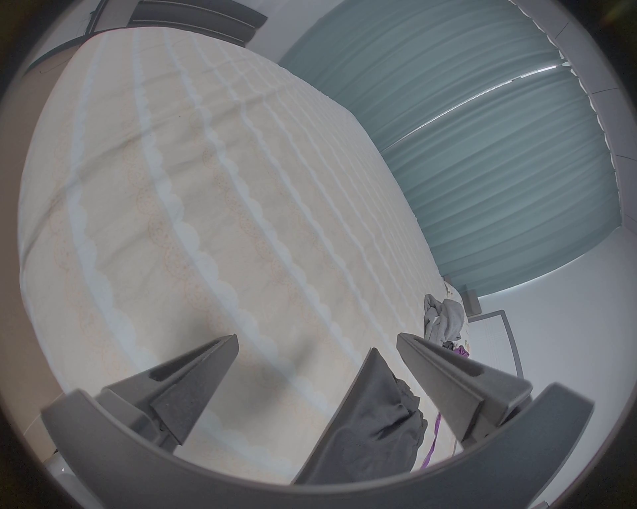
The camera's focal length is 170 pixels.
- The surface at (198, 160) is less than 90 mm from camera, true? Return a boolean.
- False
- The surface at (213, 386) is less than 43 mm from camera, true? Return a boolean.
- False
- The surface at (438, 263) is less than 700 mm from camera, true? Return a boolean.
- False
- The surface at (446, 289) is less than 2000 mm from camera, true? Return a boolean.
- True
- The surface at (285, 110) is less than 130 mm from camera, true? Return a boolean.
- False
